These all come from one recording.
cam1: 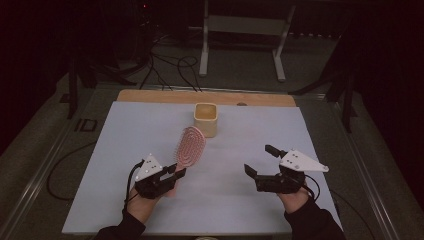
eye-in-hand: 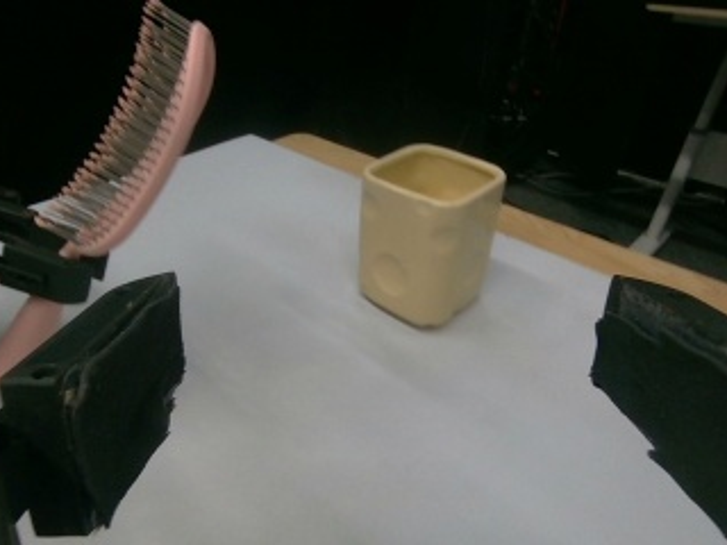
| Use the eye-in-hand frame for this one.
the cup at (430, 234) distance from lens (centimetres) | 31.9 |
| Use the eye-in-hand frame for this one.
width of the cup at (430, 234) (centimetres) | 9.6 |
